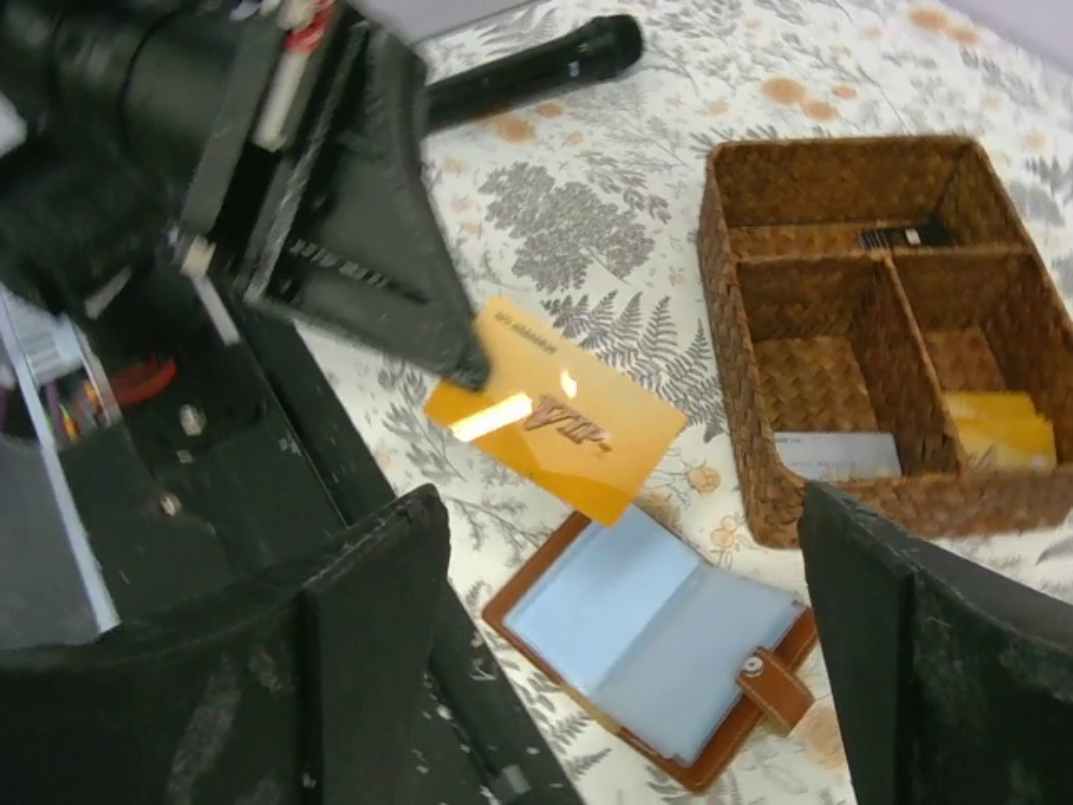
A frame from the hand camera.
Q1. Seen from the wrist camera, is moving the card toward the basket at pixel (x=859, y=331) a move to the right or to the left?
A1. right

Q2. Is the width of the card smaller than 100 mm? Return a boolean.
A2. true

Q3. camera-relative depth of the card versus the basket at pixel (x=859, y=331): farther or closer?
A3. closer

